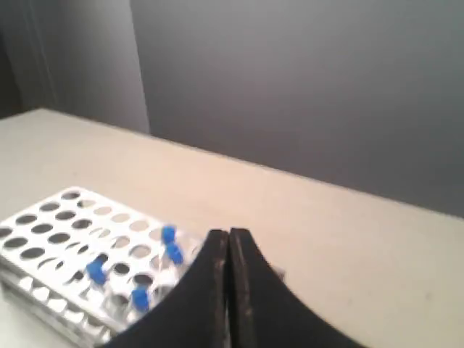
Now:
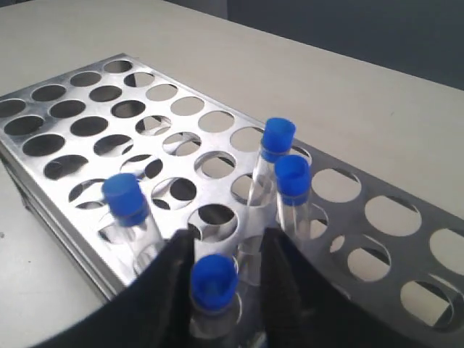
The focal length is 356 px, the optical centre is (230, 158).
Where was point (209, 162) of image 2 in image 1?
[137, 250]
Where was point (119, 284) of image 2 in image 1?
[92, 320]
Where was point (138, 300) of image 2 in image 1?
on the gripper
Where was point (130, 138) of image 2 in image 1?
[86, 243]
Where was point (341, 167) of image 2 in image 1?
hidden
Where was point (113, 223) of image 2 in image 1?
[85, 291]
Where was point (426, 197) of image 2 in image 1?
[276, 255]
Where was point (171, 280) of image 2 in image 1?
on the gripper
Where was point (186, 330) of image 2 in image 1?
on the gripper
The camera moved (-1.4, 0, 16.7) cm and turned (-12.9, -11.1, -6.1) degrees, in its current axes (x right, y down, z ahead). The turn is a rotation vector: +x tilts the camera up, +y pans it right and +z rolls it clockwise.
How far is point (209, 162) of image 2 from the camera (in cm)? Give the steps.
In image 1: (137, 250)
Lens distortion: small
Without the rotation = (137, 250) rotated by (12.9, 11.1, 6.1) degrees = (205, 160)
Disparity in x = 205 − 209 = -4 px, too small to triangulate
Depth ≈ 31.3 cm
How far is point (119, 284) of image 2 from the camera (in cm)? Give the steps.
In image 1: (92, 320)
Lens distortion: small
Without the rotation = (92, 320) rotated by (12.9, 11.1, 6.1) degrees = (163, 215)
Disparity in y = 215 − 284 = -69 px
Pixels from centre = 215 − 158 = 57 px
Depth = (focal length × move down − pixels from centre × move ahead) ÷ disparity = (356 × 0 − 57 × 16.7) ÷ (-69) = (0 − 951.9) ÷ (-69) = -951.9 ÷ (-69) = 13.8 cm
